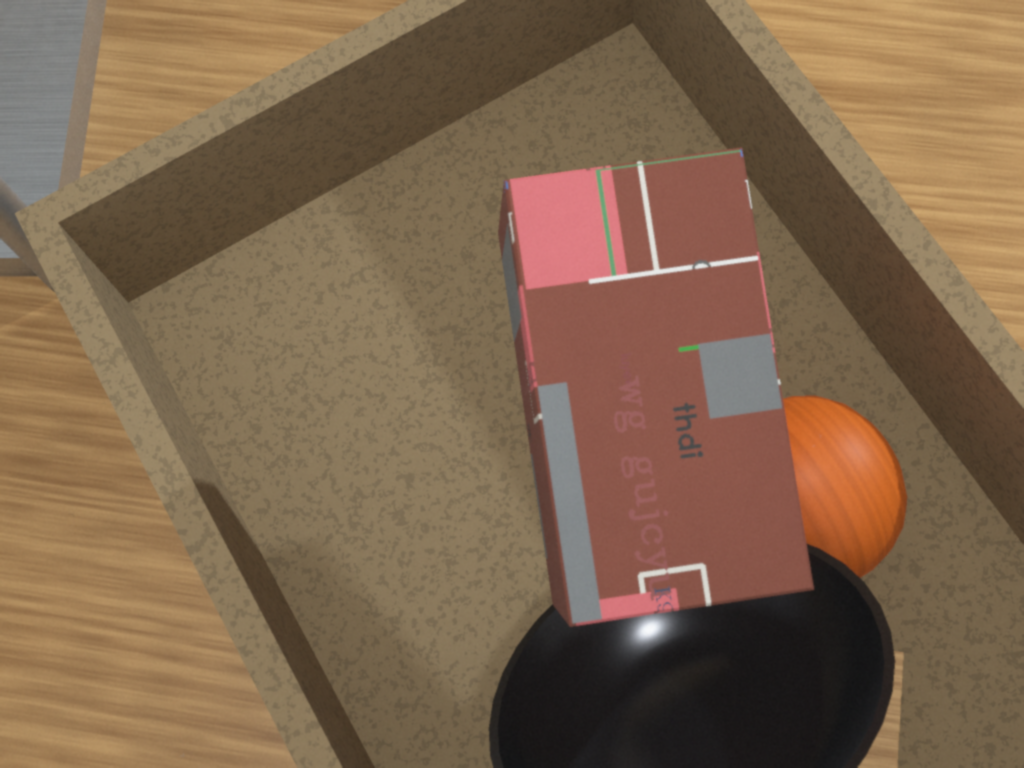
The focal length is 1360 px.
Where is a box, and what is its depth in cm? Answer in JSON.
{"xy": [651, 388], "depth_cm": 36.5}
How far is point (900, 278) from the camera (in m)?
0.46
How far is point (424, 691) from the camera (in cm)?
48.1
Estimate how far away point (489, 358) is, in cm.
52.1
